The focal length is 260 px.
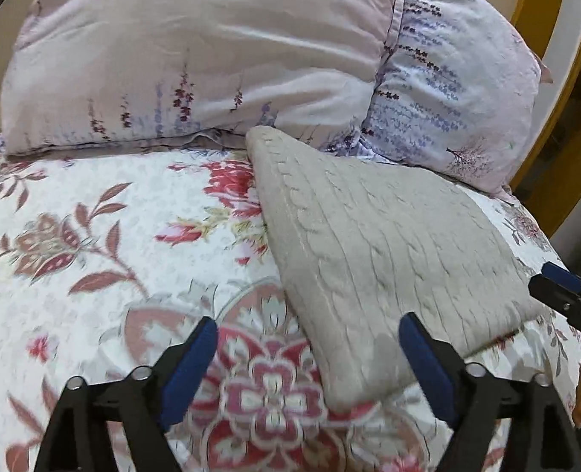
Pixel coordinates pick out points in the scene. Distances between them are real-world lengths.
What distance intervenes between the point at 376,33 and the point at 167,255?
34.3cm

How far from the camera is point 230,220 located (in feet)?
0.666

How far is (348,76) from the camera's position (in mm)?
272

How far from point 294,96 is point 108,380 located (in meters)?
0.286

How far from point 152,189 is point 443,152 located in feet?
1.361

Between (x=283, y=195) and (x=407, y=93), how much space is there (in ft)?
0.948

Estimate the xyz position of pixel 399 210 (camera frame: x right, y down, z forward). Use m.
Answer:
(0.076, -0.018, 0.173)

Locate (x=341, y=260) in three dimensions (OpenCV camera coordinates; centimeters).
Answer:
(2.5, 1.2, 12.8)

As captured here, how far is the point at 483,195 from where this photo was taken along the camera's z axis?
0.439 metres

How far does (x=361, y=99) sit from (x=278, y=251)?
0.819 ft

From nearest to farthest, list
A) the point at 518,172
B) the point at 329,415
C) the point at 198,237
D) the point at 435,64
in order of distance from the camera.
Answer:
the point at 329,415 → the point at 198,237 → the point at 435,64 → the point at 518,172

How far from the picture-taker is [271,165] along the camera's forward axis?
190mm

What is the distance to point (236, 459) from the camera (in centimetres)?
8.7

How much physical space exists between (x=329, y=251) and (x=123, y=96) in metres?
0.241

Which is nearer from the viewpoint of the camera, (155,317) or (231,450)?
(231,450)

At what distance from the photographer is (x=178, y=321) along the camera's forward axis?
134mm

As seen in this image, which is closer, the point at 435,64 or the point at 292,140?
the point at 292,140

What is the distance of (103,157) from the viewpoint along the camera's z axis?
225mm

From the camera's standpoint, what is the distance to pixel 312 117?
26.9 centimetres

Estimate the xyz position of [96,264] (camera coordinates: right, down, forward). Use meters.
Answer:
(-0.133, 0.018, 0.142)

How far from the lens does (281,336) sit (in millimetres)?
142

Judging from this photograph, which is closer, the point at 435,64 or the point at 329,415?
the point at 329,415

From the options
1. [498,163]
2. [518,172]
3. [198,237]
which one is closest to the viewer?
[198,237]
